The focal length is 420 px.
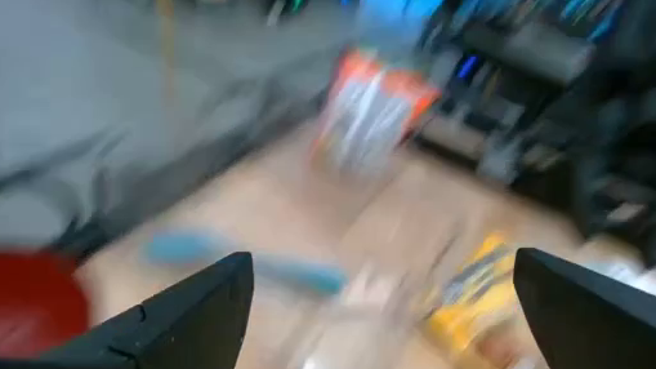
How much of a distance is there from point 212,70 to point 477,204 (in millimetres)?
2603

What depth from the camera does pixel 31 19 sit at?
272.5 cm

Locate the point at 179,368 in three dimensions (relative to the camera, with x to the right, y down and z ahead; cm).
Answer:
(-2.5, 3.1, 7.0)

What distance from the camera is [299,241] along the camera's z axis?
16.48 inches

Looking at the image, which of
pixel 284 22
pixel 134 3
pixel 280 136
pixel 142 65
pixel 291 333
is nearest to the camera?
pixel 291 333

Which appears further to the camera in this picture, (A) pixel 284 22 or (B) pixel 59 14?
(A) pixel 284 22

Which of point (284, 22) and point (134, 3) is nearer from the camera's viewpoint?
point (134, 3)

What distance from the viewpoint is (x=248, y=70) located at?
303.5 cm

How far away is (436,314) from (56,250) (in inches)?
12.10

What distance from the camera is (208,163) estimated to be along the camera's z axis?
0.46m

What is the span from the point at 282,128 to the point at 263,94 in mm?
2261

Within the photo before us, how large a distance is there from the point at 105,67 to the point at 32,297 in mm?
2619

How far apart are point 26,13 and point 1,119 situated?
1.38 metres

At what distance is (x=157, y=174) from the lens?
15.76 inches

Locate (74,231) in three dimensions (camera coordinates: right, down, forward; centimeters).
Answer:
(-19.5, 3.6, 32.5)

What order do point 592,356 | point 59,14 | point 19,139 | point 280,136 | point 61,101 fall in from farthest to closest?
point 59,14 → point 61,101 → point 19,139 → point 280,136 → point 592,356

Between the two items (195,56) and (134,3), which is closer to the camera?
(195,56)

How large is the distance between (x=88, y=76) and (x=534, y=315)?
270.6 cm

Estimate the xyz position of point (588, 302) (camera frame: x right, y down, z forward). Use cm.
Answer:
(4.9, 2.2, 7.6)

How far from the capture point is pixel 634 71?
37.8 cm

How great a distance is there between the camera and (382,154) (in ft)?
1.75

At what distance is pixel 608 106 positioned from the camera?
395 mm

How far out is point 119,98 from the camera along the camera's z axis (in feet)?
7.36
